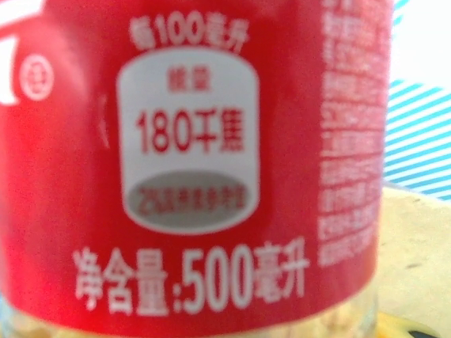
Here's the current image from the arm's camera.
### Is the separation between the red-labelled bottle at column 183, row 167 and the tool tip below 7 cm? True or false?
True

